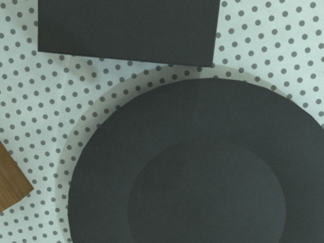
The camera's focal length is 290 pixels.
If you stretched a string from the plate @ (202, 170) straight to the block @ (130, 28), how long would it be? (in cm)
15.3 centimetres
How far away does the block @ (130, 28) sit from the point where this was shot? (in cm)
17.6 centimetres
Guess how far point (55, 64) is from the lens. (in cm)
26.5 centimetres
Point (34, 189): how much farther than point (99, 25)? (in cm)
11.4 centimetres
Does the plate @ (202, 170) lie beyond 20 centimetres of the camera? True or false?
true
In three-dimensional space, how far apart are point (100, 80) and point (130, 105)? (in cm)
4.0 centimetres
